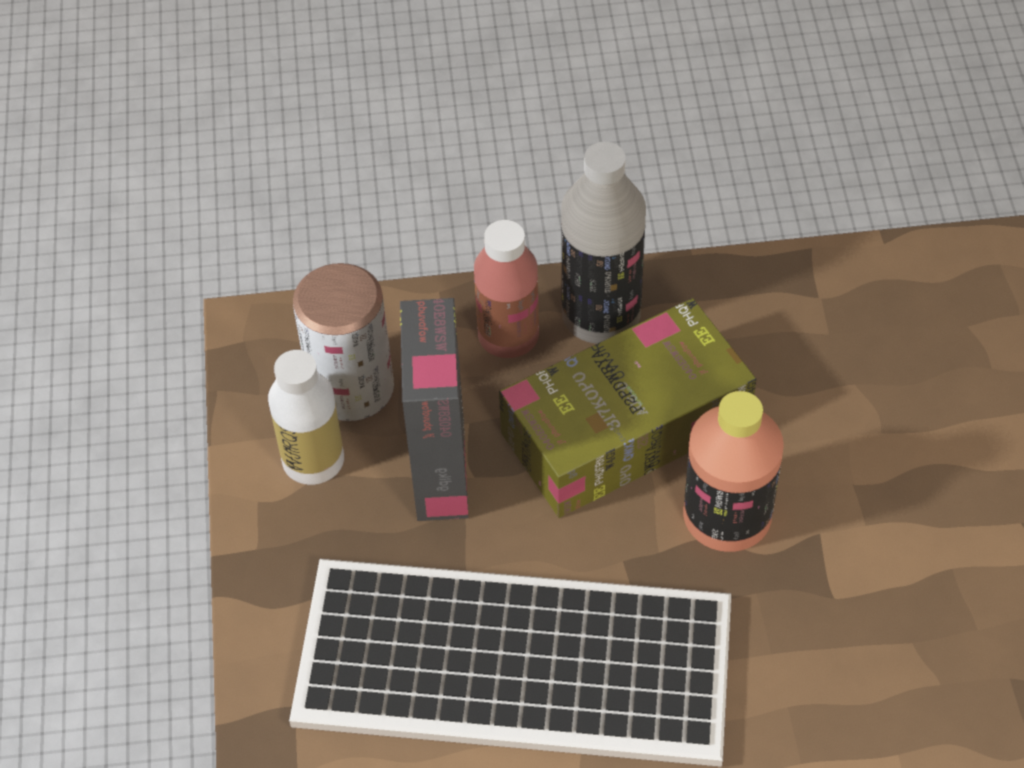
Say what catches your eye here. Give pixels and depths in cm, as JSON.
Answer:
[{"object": "bottle", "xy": [602, 247], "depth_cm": 147.0}, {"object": "keyboard", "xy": [515, 662], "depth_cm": 139.4}]

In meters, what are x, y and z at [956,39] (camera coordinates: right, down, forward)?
(0.685, -0.531, 3.050)

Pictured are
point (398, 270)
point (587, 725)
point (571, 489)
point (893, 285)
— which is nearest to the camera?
point (587, 725)

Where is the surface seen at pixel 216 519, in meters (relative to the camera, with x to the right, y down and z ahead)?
(-0.222, 0.102, 1.487)

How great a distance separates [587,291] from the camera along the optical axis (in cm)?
151.8

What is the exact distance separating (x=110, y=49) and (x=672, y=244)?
3.104 ft

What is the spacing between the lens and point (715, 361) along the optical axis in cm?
148.6

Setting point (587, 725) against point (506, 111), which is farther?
point (506, 111)

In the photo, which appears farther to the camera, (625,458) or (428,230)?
(428,230)

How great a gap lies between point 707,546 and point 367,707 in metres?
0.28

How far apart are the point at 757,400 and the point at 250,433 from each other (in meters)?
0.41

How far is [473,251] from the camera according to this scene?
9.302ft

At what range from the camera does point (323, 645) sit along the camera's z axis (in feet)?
4.61

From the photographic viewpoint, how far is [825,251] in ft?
5.31

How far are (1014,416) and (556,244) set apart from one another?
4.508 ft

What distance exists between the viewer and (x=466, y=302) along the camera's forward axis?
1.60 m

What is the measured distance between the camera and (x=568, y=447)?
1445 mm

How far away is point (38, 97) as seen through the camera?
119.13 inches
